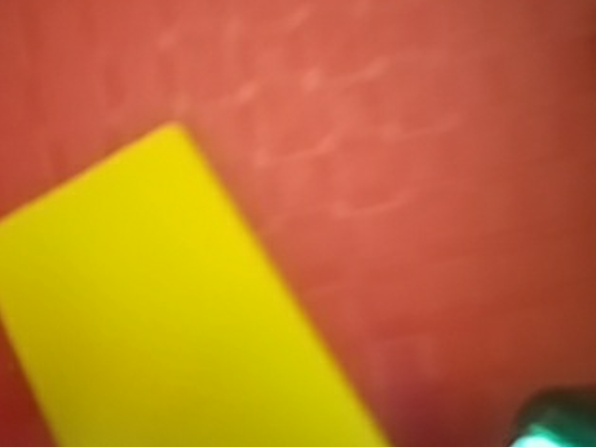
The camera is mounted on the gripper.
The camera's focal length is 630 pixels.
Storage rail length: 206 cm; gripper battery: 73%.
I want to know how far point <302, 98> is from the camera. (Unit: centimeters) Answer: About 8.4 cm from the camera.
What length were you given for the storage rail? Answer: 206 cm
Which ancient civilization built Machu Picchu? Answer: Machu Picchu was built by the Inca in the 15th century.
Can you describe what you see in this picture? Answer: A blurry close-up shows a flat yellow shape with straight edges against a reddish surface, with part of something dark with a bright green glow in the bottom right corner.
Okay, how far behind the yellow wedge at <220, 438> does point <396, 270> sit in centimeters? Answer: That's about 2.2 cm.
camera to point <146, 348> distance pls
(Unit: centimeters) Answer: I'd say 6.6 cm.
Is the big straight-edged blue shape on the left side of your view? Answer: There is a big straight-edged shape on the left, but it's yellow, not blue.
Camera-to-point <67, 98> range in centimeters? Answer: Approximately 8.1 cm.
